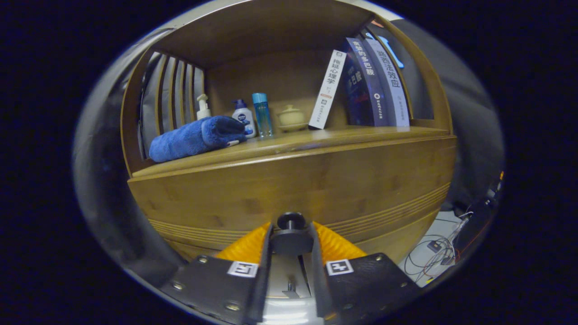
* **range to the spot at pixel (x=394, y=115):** 21 cm
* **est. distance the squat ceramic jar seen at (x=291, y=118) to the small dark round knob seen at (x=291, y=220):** 31 cm
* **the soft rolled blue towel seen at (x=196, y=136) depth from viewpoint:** 18 cm
